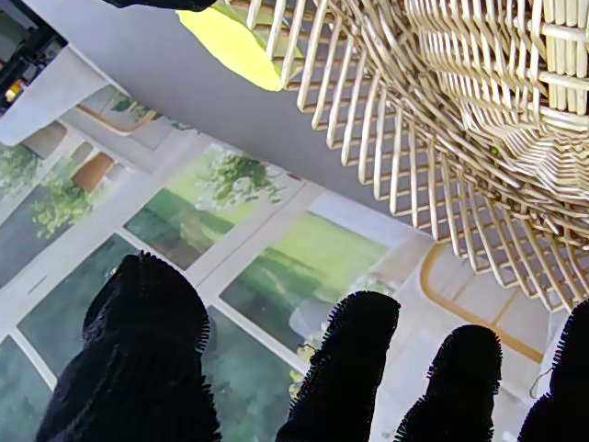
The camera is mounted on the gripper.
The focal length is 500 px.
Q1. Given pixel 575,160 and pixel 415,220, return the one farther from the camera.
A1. pixel 415,220

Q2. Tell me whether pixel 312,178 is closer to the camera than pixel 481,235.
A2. no

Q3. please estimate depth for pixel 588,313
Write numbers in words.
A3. ten centimetres

